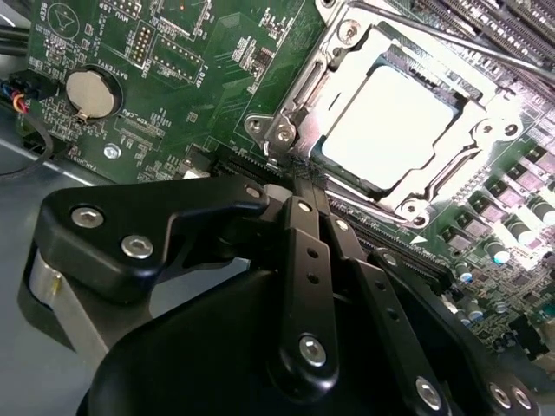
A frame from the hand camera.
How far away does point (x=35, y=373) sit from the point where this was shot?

229 millimeters

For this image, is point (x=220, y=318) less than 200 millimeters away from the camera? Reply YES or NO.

YES

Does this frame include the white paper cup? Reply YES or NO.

NO

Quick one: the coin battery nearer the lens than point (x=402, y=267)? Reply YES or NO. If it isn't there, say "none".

NO

